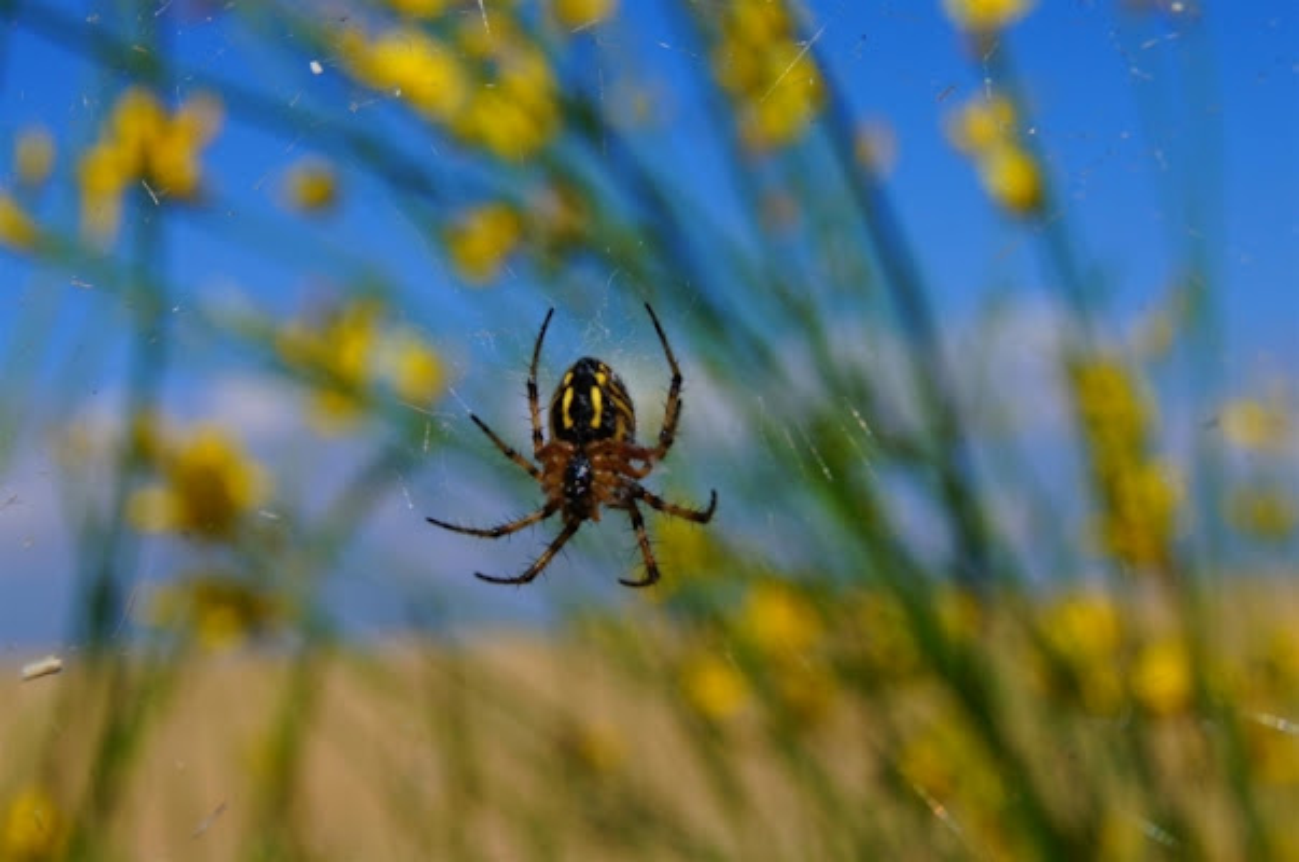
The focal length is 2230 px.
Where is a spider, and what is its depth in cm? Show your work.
Location: (591, 457)
Edges: (526, 582), (649, 307)
Span in pixels = sqrt((649 - 526)^2 + (582 - 307)^2) = 301 px
Physical span ≈ 2.4 cm
Depth = focal length * physical span / span in pixels = 2230 * 2.4 / 301 = 17.8 cm
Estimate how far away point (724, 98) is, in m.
0.171
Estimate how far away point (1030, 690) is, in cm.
18.4
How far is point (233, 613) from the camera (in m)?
0.195
